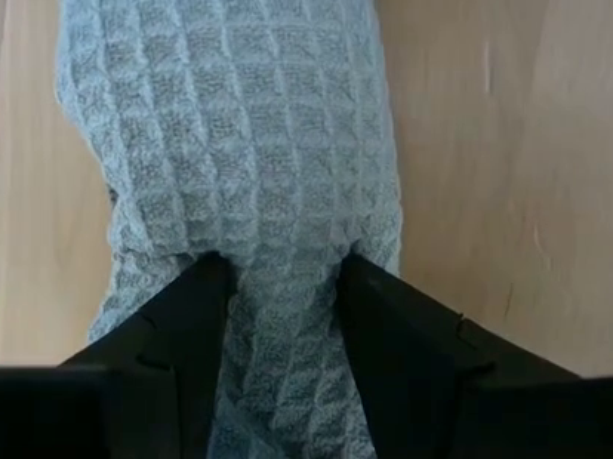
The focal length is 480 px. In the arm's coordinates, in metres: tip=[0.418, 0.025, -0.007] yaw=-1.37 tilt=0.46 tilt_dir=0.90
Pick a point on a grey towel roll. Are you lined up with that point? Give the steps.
Grey towel roll: at (279, 274)
Where the gripper would land: (290, 280)
Error right in the picture ≈ 0.001 m
Error up in the picture ≈ 0.004 m
Picture right, in the arm's axes = (cos(yaw), sin(yaw)) = (cos(-1.37), sin(-1.37)) = (0.199, -0.980)
Picture up, in the arm's axes = (-sin(yaw), cos(yaw)) = (0.980, 0.199)
Move = error right × picture right + error up × picture up = 0.001 × (0.199, -0.980) + 0.004 × (0.980, 0.199) = (0.004, 0.000) m
Goal = tip + move = (0.418, 0.025) + (0.004, 0.000) = (0.422, 0.025) m
Distance to move = √(0.004² + 0.000²) = 0.004 m
Lined up (within 0.02 m)? 0.004 < 0.02, so yes
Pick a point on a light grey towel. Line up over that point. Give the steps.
Light grey towel: at (234, 104)
Where the gripper would land: (290, 280)
Error right in the picture ≈ -0.006 m
Error up in the picture ≈ 0.037 m
Picture right, in the arm's axes = (cos(yaw), sin(yaw)) = (cos(-1.37), sin(-1.37)) = (0.199, -0.980)
Picture up, in the arm's axes = (-sin(yaw), cos(yaw)) = (0.980, 0.199)
Move = error right × picture right + error up × picture up = -0.006 × (0.199, -0.980) + 0.037 × (0.980, 0.199) = (0.035, 0.013) m
Goal = tip + move = (0.418, 0.025) + (0.035, 0.013) = (0.453, 0.038) m
Distance to move = √(0.035² + 0.013²) = 0.037 m
Lined up to begin with (within 0.02 m)? 0.037 ≥ 0.02, so no
